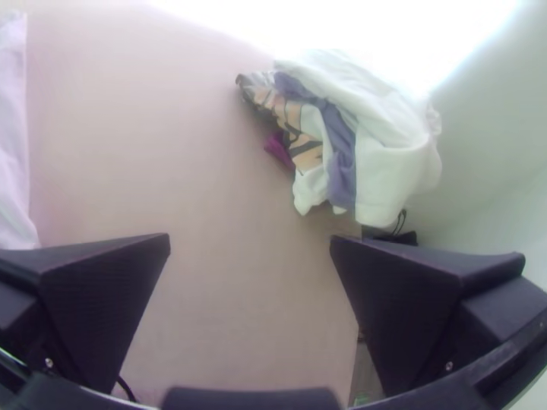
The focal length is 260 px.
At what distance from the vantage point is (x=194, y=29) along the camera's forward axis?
0.417 meters

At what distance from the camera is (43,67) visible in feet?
0.769

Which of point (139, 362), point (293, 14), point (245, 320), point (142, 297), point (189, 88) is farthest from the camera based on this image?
point (293, 14)

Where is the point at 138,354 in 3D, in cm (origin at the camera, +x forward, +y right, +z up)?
(19.4, -12.2, -14.7)

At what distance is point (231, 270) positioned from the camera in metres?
0.275

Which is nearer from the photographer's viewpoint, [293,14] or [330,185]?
[330,185]

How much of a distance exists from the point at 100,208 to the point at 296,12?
0.698 m

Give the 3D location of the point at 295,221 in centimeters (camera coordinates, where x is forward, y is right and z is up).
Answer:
(34.0, 2.8, -2.1)

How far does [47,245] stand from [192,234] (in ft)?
0.526

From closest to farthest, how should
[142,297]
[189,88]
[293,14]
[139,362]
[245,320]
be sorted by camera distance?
[142,297] → [139,362] → [245,320] → [189,88] → [293,14]

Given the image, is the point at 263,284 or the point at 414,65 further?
the point at 414,65

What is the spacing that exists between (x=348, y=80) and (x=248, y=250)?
24.1 cm

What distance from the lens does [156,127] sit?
29.8cm

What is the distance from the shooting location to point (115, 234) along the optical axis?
9.00 inches

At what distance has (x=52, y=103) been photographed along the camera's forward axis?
23.1cm

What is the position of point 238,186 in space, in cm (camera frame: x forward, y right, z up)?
(32.2, -4.4, 2.3)

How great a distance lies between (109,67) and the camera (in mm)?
294

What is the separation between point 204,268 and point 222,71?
0.324m

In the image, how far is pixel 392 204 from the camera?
26.7 centimetres

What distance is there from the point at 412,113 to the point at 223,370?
1.210ft

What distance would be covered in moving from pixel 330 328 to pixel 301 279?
77mm

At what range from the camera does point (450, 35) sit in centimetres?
51.1

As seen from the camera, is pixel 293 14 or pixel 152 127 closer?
pixel 152 127
